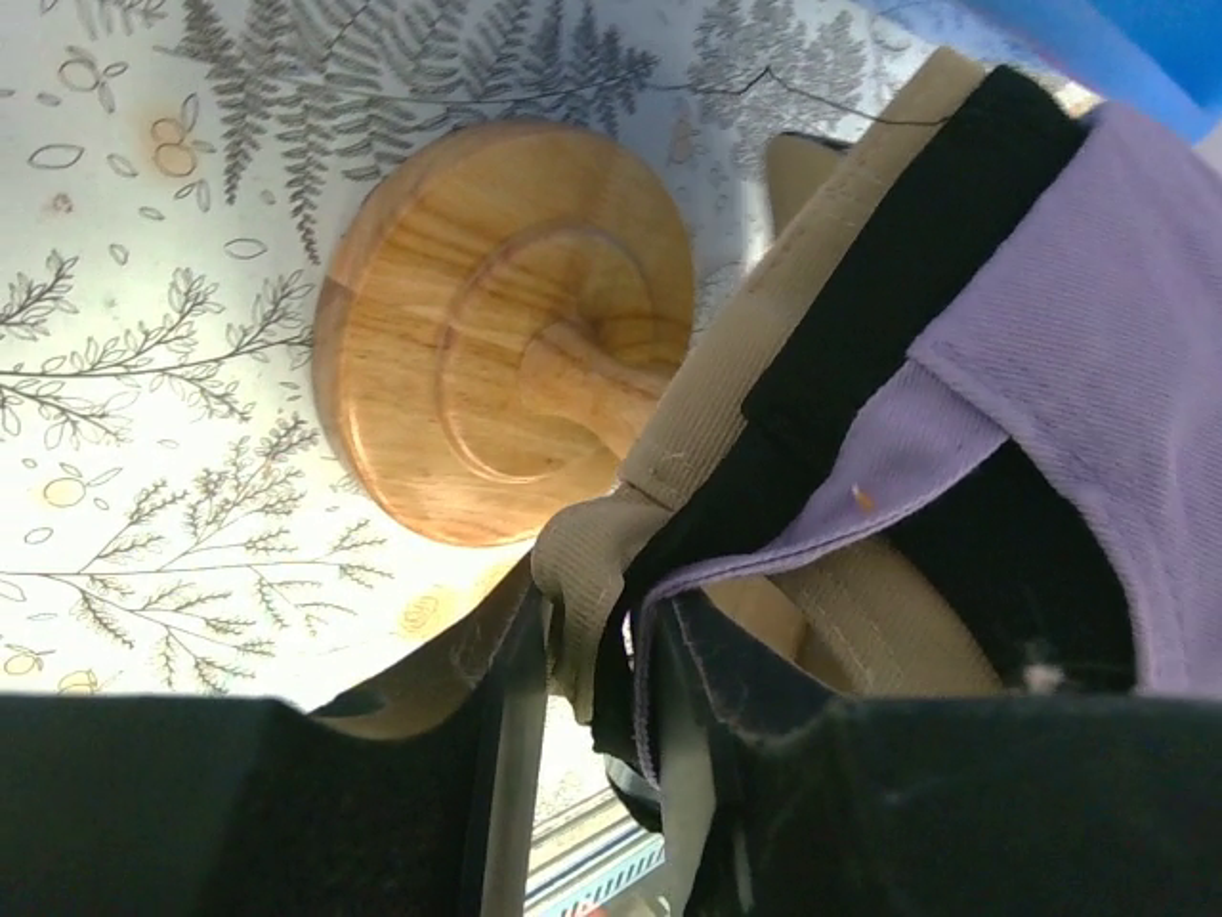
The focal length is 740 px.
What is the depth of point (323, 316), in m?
0.221
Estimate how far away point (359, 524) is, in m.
0.268
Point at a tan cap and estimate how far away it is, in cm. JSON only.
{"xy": [841, 251], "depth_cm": 13.5}
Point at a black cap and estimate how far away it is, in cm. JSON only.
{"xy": [934, 232], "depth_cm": 13.1}
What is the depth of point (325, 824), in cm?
3.8
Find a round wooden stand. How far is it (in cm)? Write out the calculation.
Location: (501, 354)
Endpoints: (389, 515), (605, 137)
Span in the image = sqrt((605 - 389)^2 + (515 - 137)^2) = 435 px
Physical span ≈ 14.5 cm
Depth = focal length * physical span / span in the image = 740 * 14.5 / 435 = 24.7 cm
